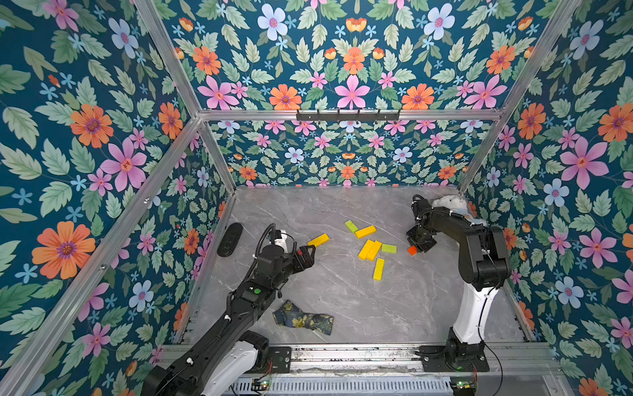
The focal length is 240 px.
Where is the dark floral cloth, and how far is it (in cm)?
(288, 314), 80.6 cm
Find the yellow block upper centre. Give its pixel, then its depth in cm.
(370, 230), 105.4 cm
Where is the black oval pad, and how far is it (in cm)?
(232, 232), 101.4 cm
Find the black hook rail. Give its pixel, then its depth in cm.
(318, 116), 93.5 cm
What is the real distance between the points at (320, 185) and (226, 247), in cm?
53.4
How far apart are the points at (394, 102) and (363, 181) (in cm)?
41.4
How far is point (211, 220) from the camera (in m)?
1.104
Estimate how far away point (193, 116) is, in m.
0.933
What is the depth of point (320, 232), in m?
1.053
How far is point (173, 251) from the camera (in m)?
0.839
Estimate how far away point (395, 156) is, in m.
1.126
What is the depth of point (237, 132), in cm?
101.8
